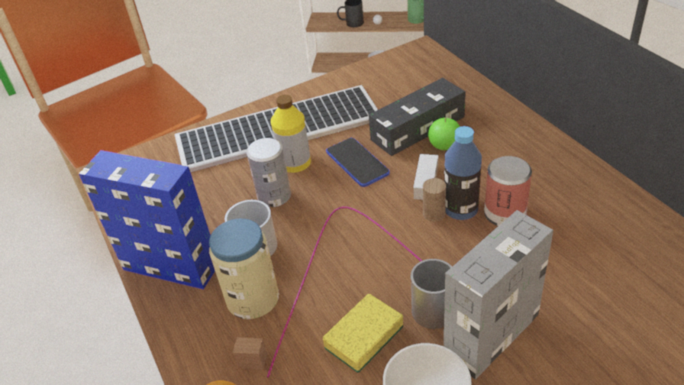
From the camera, how far is the box at (151,217)? Round it. Tell me briefly.
Its depth is about 3 ft.
Tell me if the spot at pixel (400,95) is farther away than the mug at (427,301). (Y/N)
Y
Give the depth of the jar at (243,268) relative to the camera. Round it. Tell me briefly.
Estimated at 3 ft.
